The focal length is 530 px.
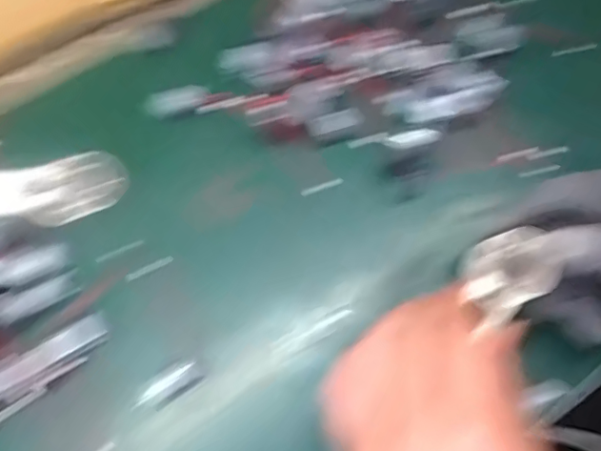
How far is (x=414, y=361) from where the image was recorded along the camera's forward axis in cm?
25.3

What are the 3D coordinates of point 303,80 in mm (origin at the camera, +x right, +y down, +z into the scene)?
(2, -104, 382)

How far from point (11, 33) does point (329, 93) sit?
9.73 inches

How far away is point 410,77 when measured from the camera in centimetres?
39.5

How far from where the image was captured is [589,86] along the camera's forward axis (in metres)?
0.431

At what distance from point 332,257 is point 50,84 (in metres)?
0.258

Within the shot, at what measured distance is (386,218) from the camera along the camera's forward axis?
1.238 feet

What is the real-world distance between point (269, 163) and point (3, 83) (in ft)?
0.705

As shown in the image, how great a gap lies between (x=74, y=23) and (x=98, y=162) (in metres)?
0.124

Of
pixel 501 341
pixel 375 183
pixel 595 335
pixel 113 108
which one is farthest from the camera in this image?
pixel 113 108

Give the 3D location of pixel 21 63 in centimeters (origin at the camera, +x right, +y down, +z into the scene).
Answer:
(-21.5, -12.5, 40.6)

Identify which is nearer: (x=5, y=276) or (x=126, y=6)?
(x=5, y=276)

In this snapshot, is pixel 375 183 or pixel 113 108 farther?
pixel 113 108

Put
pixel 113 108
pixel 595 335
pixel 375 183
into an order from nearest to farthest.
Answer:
1. pixel 595 335
2. pixel 375 183
3. pixel 113 108

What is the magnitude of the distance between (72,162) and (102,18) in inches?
4.98

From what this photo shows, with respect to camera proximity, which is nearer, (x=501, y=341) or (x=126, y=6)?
(x=501, y=341)

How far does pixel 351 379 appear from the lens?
0.272 m

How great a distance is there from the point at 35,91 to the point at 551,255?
38.3cm

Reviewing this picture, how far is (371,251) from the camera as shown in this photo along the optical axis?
0.379 meters

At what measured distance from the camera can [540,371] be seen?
0.344 m

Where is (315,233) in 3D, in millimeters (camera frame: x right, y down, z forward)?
(11, 5, 382)

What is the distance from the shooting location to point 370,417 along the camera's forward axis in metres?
0.252

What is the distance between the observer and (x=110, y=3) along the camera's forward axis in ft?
1.318
